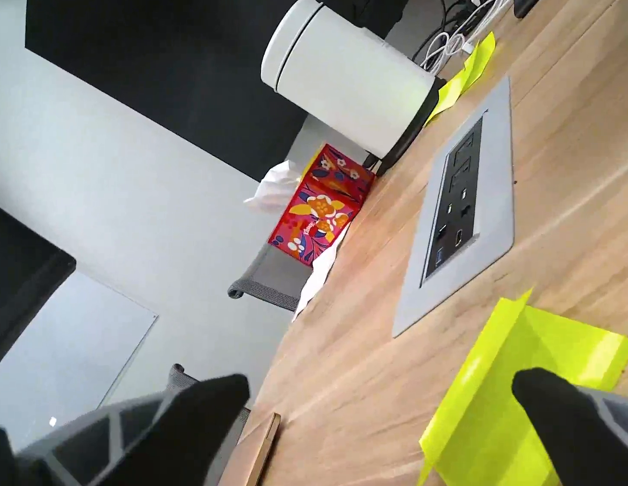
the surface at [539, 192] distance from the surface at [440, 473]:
14.9 cm.
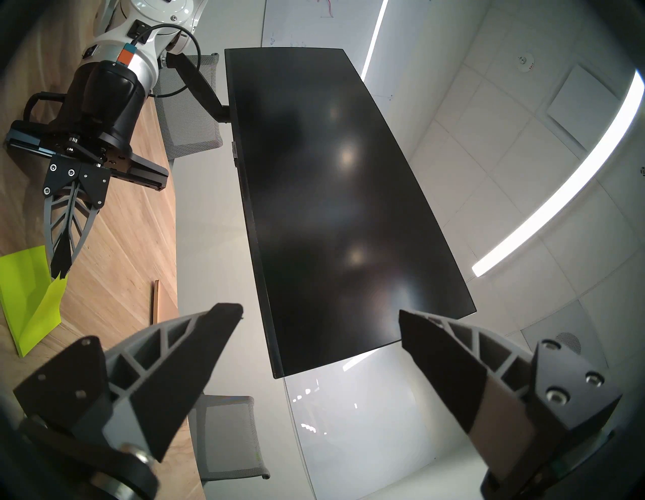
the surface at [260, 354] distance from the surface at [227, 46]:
253.1 cm.
